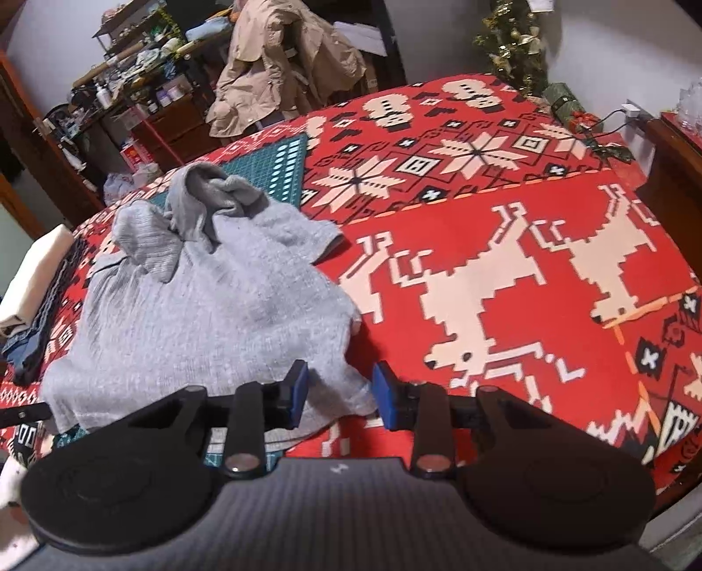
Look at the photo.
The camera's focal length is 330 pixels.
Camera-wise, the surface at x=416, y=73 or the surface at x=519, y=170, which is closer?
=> Checking the surface at x=416, y=73 against the surface at x=519, y=170, the one with less depth is the surface at x=519, y=170.
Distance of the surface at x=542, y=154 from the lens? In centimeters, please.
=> Measured from the camera, the surface at x=542, y=154 is 25.5cm away.
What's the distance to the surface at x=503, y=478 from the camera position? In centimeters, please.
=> The camera depth at the surface at x=503, y=478 is 4.7cm.
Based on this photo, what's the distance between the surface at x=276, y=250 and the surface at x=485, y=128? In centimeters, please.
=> The straight-line distance between the surface at x=276, y=250 and the surface at x=485, y=128 is 26.8cm.
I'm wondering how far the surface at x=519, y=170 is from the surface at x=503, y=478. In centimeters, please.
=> From the surface at x=503, y=478 to the surface at x=519, y=170 it is 28.3cm.
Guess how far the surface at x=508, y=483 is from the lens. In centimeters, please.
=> The camera depth at the surface at x=508, y=483 is 4.5cm.
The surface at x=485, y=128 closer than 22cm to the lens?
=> No
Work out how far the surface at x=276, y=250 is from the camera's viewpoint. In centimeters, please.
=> The camera depth at the surface at x=276, y=250 is 24.8cm.
